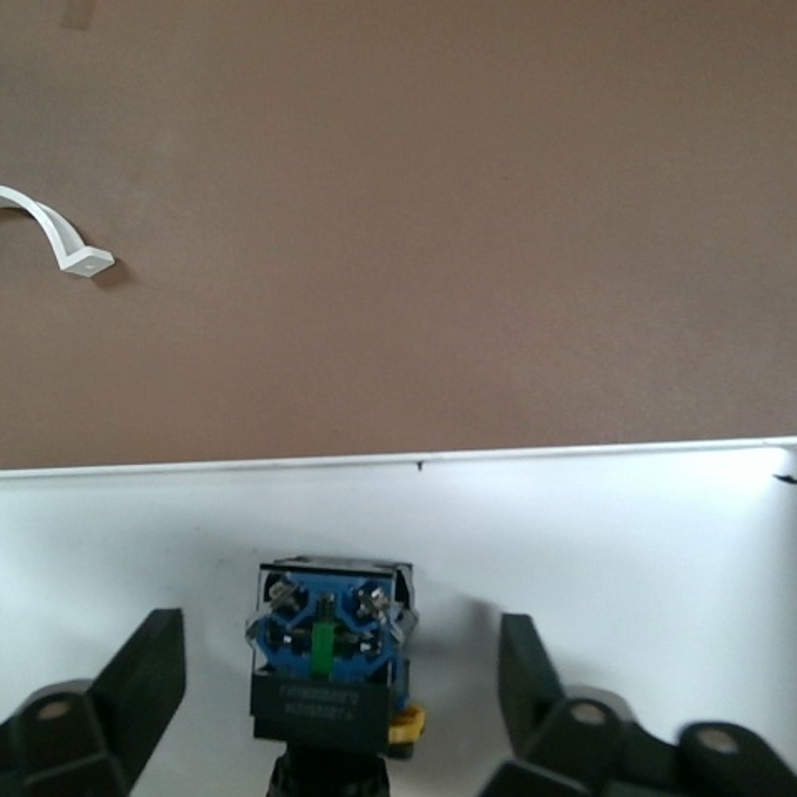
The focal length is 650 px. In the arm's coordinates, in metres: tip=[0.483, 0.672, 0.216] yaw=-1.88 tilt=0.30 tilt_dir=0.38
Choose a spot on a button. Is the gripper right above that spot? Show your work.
Button: pixel (331, 656)
Spot straight below the gripper: (347, 634)
Offset right in the image: about 0.000 m
Offset up in the image: about -0.001 m
Image right, in the arm's axes = (cos(yaw), sin(yaw)) = (cos(-1.88), sin(-1.88)) = (-0.304, -0.953)
Image up, in the arm's axes = (-sin(yaw), cos(yaw)) = (0.953, -0.304)
Move = offset right * image right + offset up * image up = 0.000 * (-0.304, -0.953) + (-0.001) * (0.953, -0.304) = (-0.001, 0.000) m
New position = tip + move = (0.483, 0.672) + (-0.001, 0.000) = (0.482, 0.672) m
Distance to move = sqrt((-0.001)^2 + 0.000^2) = 0.001 m
Lined up (within 0.02 m)? 0.001 < 0.02, so yes
